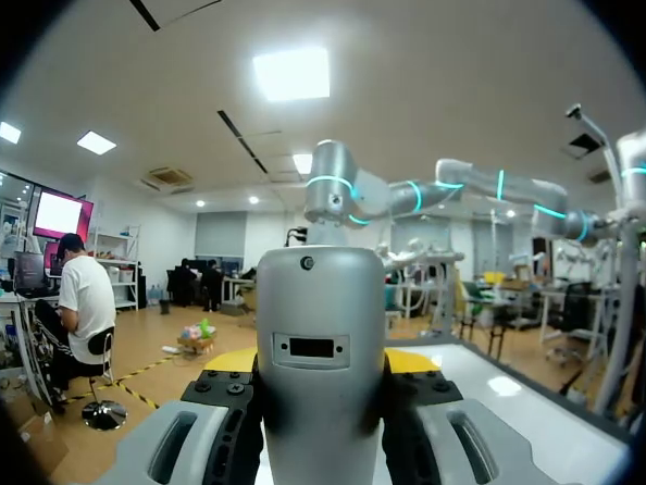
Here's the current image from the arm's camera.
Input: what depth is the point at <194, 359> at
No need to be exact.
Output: Depth: 2.0 m.
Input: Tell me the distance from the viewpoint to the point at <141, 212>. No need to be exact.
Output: Depth: 3.9 m.
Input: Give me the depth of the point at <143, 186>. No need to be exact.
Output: Around 3.6 m.
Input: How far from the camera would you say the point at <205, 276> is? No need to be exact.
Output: Roughly 4.8 m from the viewpoint.
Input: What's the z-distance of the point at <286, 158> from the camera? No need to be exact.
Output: Close to 3.2 m.
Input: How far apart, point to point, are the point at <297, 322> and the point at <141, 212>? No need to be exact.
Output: It comes to 5.6 m.
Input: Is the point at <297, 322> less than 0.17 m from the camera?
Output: yes
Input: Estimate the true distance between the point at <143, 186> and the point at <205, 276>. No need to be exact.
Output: Somewhere around 2.5 m.
